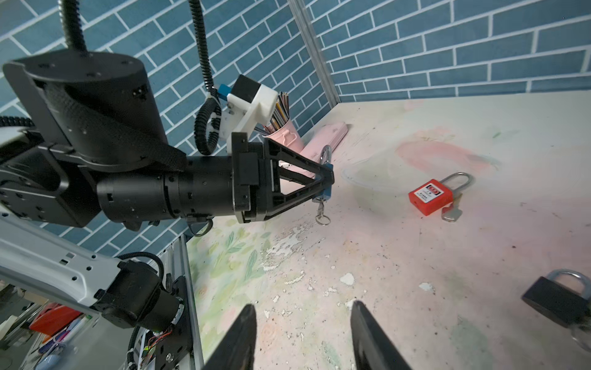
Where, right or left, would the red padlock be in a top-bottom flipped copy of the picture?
right
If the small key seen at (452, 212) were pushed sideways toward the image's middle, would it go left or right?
left
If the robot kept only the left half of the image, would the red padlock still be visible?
no
